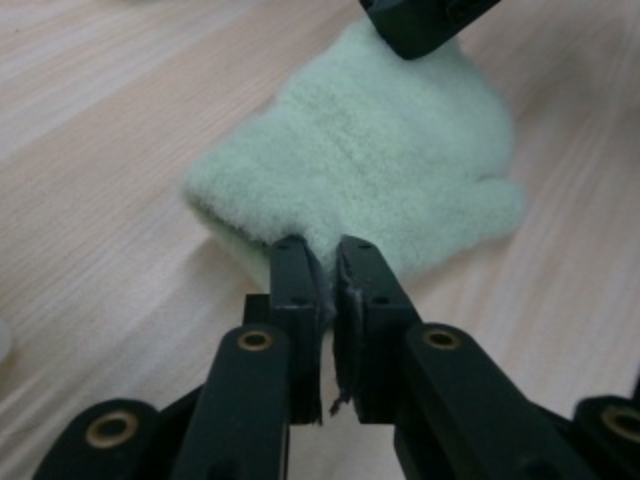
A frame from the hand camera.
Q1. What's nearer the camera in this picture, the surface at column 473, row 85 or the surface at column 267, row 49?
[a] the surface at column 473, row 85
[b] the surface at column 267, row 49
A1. [a] the surface at column 473, row 85

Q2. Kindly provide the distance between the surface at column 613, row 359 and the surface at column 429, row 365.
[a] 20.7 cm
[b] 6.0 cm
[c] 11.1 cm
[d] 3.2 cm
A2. [c] 11.1 cm

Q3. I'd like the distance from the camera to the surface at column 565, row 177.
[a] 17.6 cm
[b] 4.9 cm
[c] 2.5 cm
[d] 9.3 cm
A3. [a] 17.6 cm

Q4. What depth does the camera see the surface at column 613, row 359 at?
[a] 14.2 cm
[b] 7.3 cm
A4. [a] 14.2 cm

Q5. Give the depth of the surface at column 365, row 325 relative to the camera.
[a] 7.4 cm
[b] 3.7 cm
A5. [a] 7.4 cm

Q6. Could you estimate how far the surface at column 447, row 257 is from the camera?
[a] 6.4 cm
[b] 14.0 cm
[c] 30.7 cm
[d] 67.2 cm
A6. [b] 14.0 cm

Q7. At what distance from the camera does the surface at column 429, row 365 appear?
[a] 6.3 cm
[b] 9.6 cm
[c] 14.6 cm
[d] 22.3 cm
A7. [a] 6.3 cm

